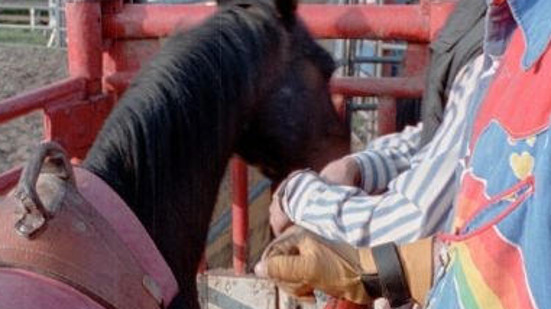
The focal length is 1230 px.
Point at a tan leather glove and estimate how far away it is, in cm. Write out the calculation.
Pixel: (349, 269)
Endpoints: (259, 262), (433, 277)
Size in the image = sqrt((433 - 259)^2 + (277 - 262)^2) = 175 px
True size: about 18.5 cm
Distance from the camera = focal length * true size / size in the image = 1230 * 18.5 / 175 = 130.0 cm
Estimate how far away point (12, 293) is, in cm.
137.0
